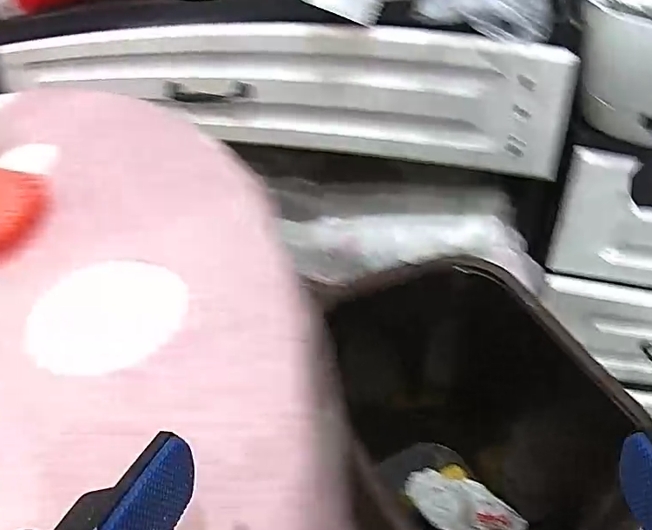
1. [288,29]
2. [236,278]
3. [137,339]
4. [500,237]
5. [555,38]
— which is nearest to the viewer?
[137,339]

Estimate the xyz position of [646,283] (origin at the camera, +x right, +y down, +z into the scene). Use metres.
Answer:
(0.402, 0.021, 0.587)

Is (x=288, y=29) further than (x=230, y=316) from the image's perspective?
Yes

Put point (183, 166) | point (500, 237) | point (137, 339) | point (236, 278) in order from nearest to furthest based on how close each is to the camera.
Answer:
1. point (137, 339)
2. point (236, 278)
3. point (183, 166)
4. point (500, 237)

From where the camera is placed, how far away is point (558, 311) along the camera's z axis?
2.101 ft

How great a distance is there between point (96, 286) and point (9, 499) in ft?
0.360

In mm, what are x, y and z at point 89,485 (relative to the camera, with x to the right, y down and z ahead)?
(-84, 74, 160)

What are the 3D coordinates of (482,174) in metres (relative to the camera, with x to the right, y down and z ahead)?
(0.205, -0.122, 0.680)

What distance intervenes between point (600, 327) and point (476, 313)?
26.1 centimetres

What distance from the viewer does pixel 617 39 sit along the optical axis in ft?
1.334

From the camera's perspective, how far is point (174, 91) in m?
0.605

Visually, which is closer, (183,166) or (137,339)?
(137,339)

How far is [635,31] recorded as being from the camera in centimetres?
39.2

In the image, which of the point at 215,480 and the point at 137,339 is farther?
the point at 137,339

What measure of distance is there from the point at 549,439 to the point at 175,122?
0.422 m

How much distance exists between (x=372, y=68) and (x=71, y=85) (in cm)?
42.2

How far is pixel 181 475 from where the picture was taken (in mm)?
111

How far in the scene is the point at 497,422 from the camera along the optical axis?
53.4 centimetres

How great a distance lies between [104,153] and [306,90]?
27.8 cm

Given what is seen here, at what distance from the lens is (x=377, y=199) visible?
70.1cm

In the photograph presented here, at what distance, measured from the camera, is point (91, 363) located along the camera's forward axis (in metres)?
0.202

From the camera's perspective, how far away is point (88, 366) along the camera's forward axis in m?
0.202

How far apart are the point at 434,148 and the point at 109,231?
38.4 centimetres
